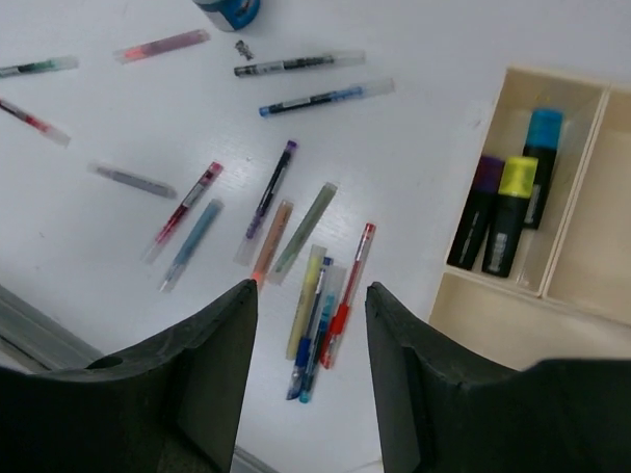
Q1. Is the spot at (437, 98) out past 300 millimeters from the camera? Reply YES or NO.
A1. YES

Q2. Say how far the spot at (610, 466) is from the tray seen at (525, 79). (Unit: millimeters)
A2. 354 millimeters

Q3. Give me the depth of the spot at (534, 258). (Unit: millimeters)
A3. 352 millimeters

Q4. How far into the scene is the tray seen at (525, 79), counting from the camera? (Unit: millimeters)
A4. 319 millimeters

Q5. How far away from the viewer does the spot at (87, 42) sit? (Unit: millimeters)
A5. 511 millimeters

